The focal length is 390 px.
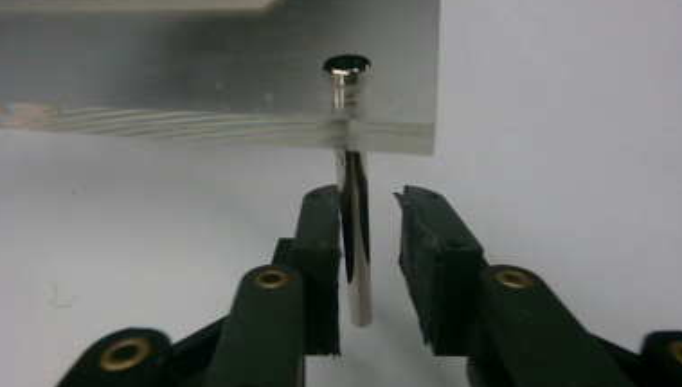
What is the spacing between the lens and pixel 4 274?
0.152 m

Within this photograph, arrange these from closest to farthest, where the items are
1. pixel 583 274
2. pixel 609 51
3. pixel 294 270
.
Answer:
pixel 294 270 < pixel 583 274 < pixel 609 51

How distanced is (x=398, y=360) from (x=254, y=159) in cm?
10.3

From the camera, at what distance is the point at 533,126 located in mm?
165

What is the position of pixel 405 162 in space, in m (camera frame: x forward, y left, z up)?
(0.162, -0.027, 0.013)

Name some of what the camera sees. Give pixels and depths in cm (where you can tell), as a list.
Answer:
- panel (180, 60)
- long metal pin (353, 249): 8.6 cm

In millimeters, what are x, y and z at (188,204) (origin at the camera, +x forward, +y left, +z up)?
(163, 64, -5)

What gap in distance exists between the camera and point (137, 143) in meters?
0.191

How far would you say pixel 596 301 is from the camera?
0.387ft

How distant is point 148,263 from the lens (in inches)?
5.78

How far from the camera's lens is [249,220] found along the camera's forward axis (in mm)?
153

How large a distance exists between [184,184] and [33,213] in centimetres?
7.0

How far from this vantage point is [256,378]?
0.049m

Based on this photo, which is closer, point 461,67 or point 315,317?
point 315,317

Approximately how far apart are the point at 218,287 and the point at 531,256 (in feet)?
0.352

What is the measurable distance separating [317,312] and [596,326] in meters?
0.092

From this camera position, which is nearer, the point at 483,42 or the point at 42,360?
the point at 42,360

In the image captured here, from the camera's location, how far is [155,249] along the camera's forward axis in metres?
0.151
